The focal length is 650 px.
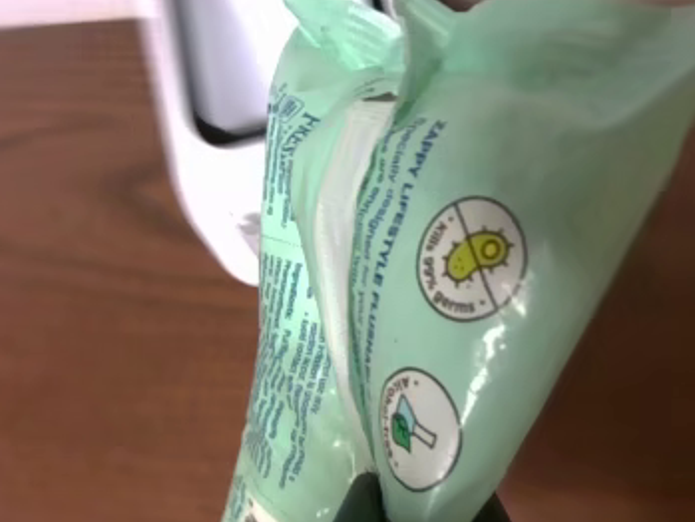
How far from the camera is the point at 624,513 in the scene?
19.6 cm

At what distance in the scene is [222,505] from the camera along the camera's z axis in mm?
229

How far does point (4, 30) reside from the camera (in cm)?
37.1

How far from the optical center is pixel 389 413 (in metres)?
0.077

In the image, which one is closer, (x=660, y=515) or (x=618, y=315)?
(x=660, y=515)

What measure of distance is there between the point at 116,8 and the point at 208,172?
0.187 meters

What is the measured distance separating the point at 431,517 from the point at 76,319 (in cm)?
23.9

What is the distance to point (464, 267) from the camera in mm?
72

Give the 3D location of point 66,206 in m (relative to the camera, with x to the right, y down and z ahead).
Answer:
(-0.126, -0.024, 0.306)

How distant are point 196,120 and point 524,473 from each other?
0.159 meters

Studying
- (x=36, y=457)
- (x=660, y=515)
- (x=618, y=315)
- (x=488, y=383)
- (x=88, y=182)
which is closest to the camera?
(x=488, y=383)

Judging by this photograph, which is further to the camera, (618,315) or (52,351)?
(52,351)

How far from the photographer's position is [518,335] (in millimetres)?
70

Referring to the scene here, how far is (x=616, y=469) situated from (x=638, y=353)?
0.041 meters

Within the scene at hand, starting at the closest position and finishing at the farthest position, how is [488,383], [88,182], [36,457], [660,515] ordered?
1. [488,383]
2. [660,515]
3. [36,457]
4. [88,182]

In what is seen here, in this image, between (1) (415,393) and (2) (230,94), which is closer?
(1) (415,393)

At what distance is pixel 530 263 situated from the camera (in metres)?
0.070

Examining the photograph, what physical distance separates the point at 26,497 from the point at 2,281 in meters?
0.097

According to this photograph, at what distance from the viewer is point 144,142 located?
312 millimetres

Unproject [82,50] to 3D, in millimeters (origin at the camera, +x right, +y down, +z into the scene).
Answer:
(-134, -107, 350)

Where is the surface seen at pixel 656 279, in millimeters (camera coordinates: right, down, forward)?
(112, 7, 225)

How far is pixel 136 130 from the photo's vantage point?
1.039 ft

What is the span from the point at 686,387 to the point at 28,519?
24.1cm
